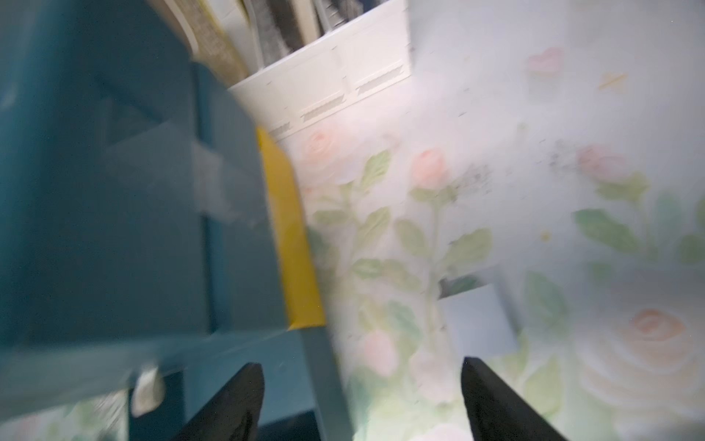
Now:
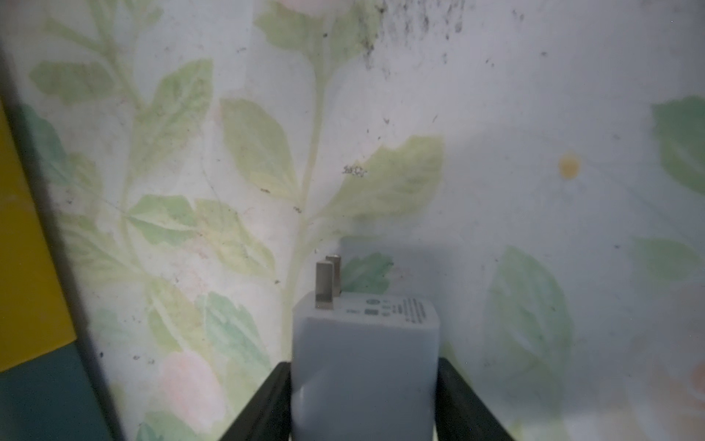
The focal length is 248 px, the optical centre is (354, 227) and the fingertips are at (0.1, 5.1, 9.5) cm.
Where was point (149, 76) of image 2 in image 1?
[363, 213]
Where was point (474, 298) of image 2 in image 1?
[517, 292]
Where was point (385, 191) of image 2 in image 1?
[468, 250]
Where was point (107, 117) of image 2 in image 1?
[344, 229]
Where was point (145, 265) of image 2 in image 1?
[358, 289]
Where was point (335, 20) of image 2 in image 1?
[440, 190]
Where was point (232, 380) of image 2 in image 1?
[401, 344]
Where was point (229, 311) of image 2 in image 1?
[399, 308]
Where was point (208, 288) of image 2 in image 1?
[388, 298]
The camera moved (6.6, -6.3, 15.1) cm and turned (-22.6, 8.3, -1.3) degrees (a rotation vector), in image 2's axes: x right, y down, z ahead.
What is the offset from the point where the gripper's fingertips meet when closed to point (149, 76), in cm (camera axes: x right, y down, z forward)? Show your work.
Match in image 1: (363, 213)
Lens distortion: small
Without the rotation = (363, 213) rotated by (22.6, -8.3, 1.3) degrees = (327, 106)
Parallax in x = 327 - 149 = 178 px
Pixels from centre = 327 - 354 = -27 px
Depth = (focal length * move right - pixels from centre * move ahead) / parallax = (248 * 6.6 - (-27) * 15.1) / 178 = (1636.8 - (-407.7)) / 178 = 2044.5 / 178 = 11.5 cm
Right of the camera ≈ -9.5 cm
Down from the camera ≈ -6.6 cm
Offset = (right, down, depth) - fingertips = (-9.5, -6.6, 11.5) - (0.1, 5.1, 9.5) = (-9.6, -11.7, 2.0) cm
Would the fingertips close on that exact spot? no
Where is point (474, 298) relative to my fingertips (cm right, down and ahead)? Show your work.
Match in image 1: (517, 292)
Lens distortion: small
Without the rotation = (517, 292) rotated by (22.6, -8.3, 1.3) degrees = (466, 194)
Parallax in y = 194 - 298 = -104 px
Pixels from centre = 194 - 227 = -33 px
Depth = (focal length * move down - pixels from centre * move ahead) / parallax = (248 * (-6.3) - (-33) * 15.1) / (-104) = (-1562.4 - (-498.3)) / (-104) = -1064.1 / (-104) = 10.2 cm
Right of the camera ≈ 5.0 cm
Down from the camera ≈ 2.7 cm
Offset = (right, down, depth) - fingertips = (5.0, 2.7, 10.2) - (0.1, 5.1, 9.5) = (4.9, -2.4, 0.7) cm
Would the fingertips close on that exact spot? no
